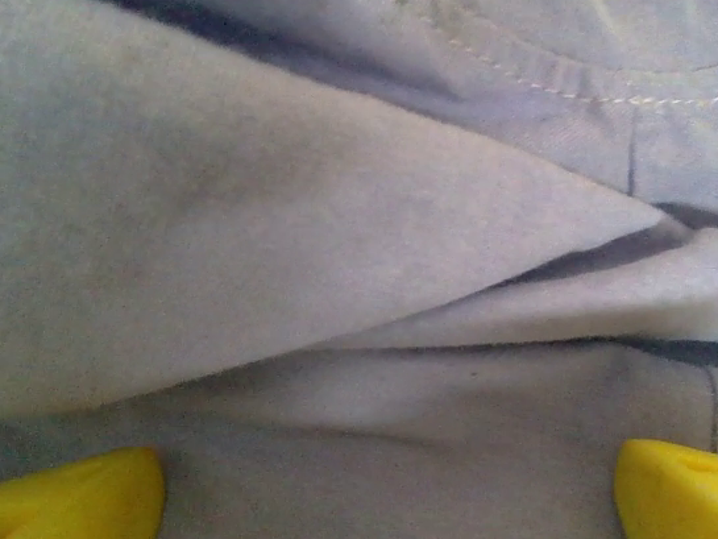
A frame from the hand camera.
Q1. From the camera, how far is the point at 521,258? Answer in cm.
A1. 9.1 cm

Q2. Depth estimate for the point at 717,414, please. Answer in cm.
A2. 9.4 cm

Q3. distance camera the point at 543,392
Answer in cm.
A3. 9.9 cm

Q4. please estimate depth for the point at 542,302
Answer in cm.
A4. 9.4 cm

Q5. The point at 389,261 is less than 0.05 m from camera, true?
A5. no

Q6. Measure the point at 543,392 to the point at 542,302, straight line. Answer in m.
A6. 0.019 m

